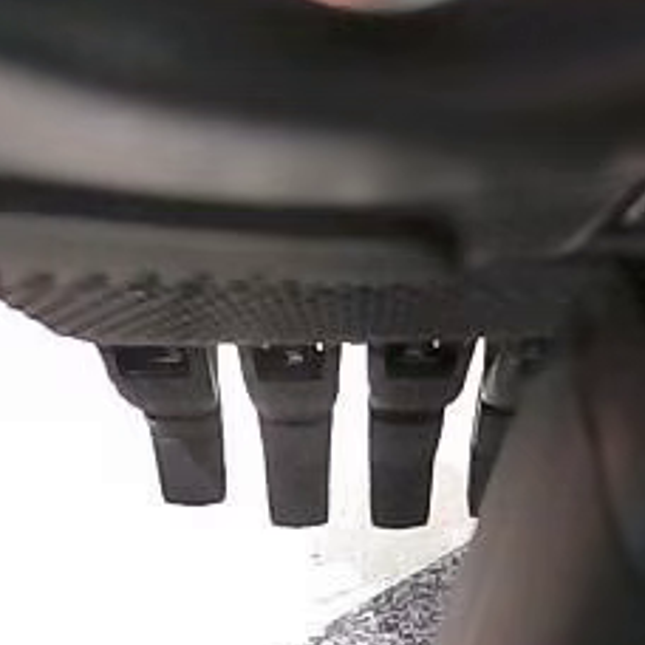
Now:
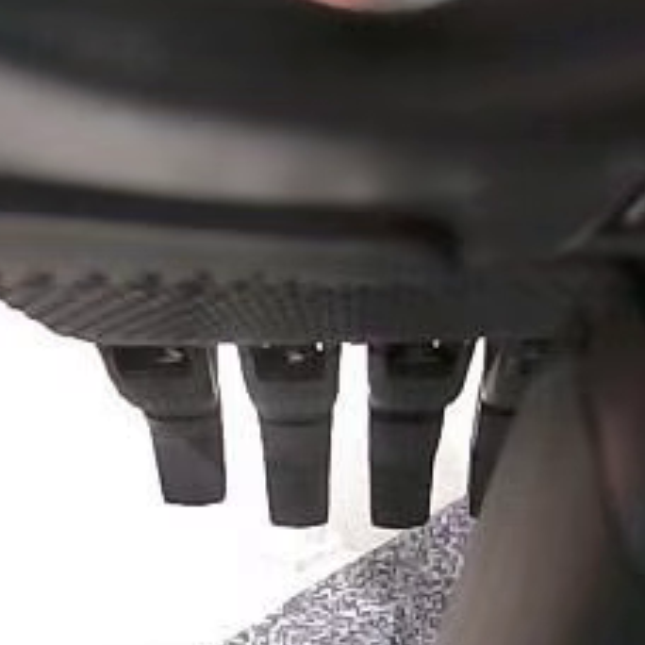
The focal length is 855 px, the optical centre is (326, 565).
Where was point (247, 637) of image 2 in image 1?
out of view
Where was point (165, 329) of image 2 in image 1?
on the gripper
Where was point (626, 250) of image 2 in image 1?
on the gripper
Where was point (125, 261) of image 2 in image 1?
on the gripper
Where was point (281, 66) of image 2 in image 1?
on the gripper
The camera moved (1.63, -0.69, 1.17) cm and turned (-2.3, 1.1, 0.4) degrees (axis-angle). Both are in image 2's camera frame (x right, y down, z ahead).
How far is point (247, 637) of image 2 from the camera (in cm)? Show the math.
Same point in image 1: out of view, so can't triangulate
Depth ≈ 51.6 cm
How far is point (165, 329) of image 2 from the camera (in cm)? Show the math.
Same point in image 1: it moves with the camera, so can't triangulate
Depth ≈ 8.6 cm
